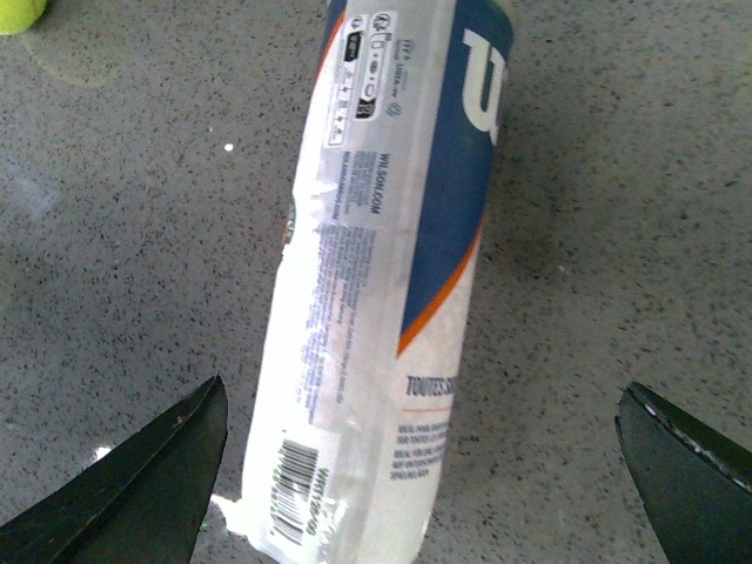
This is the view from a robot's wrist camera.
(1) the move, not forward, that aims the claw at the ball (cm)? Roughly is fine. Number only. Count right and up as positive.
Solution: -23, +7
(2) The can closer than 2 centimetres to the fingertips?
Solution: no
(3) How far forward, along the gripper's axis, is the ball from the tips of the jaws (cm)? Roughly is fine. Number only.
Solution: 26
